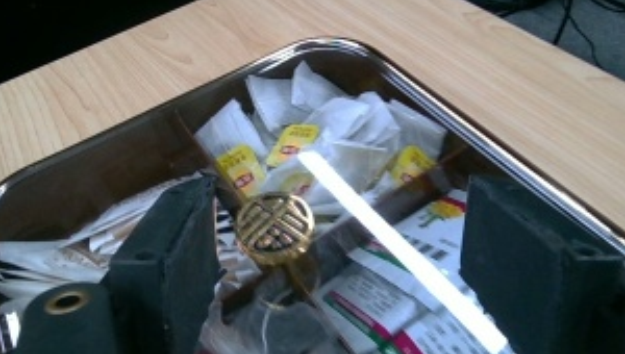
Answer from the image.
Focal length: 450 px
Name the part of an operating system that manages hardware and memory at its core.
The kernel.
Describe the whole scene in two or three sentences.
A dark, divided container with a shiny rim sits on a pale tabletop, holding white pouches with yellow tags, slim packets and printed sachets in separate sections. A gold-coloured knob sits near where the dividers meet, and a bright white streak crosses the view. Two dark gripper fingers reach in from the lower part of the frame.
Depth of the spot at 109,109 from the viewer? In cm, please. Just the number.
36.4
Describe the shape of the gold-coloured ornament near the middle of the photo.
It is round, with a raised pattern of crossing lines on its face.
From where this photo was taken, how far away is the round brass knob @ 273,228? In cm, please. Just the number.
18.6
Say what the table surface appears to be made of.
It looks like light-coloured wood or a wood-effect laminate.
